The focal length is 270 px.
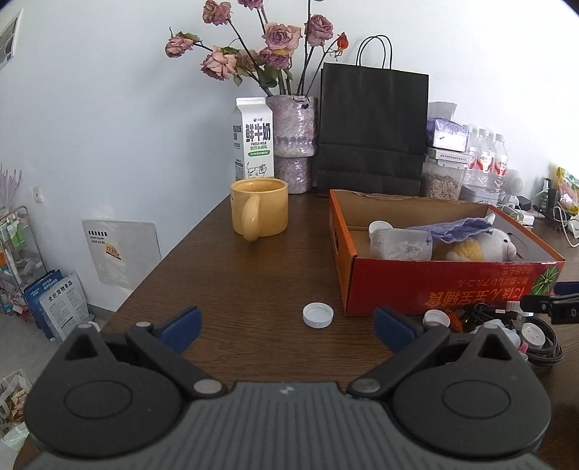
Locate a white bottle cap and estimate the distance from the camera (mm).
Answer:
(317, 315), 254 mm

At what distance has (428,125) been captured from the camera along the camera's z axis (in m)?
0.52

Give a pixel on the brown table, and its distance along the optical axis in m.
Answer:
(224,281), 0.321 m

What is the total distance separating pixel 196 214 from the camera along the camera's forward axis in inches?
32.84

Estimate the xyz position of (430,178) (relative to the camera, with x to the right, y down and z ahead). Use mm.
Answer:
(344, -152, 578)

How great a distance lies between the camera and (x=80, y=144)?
773 millimetres

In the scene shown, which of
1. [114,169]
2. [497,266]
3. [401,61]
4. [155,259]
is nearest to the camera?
[497,266]

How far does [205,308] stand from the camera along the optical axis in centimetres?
27.4

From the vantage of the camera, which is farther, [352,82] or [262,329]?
[352,82]

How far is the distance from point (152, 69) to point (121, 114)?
191mm

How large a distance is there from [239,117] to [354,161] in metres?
0.28

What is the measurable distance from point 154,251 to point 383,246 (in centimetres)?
87.0

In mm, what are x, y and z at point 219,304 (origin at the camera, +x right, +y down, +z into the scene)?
(-75, 69, 284)

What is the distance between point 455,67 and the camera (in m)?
0.52

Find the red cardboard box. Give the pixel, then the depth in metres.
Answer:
(444,286), 0.236 metres

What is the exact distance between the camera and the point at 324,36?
16.55 inches

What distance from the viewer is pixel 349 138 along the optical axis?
0.58 metres

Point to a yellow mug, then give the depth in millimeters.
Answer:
(260, 210), 406 millimeters

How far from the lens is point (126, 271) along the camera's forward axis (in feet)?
3.25

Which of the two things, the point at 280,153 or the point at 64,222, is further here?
the point at 64,222

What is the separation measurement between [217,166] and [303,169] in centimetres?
27.7
